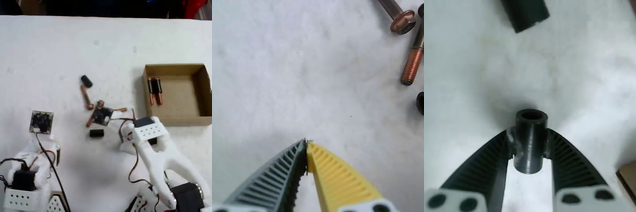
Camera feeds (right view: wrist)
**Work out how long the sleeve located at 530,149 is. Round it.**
4 centimetres

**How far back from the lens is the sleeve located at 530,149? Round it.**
12 centimetres

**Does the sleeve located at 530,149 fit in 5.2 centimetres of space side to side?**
yes

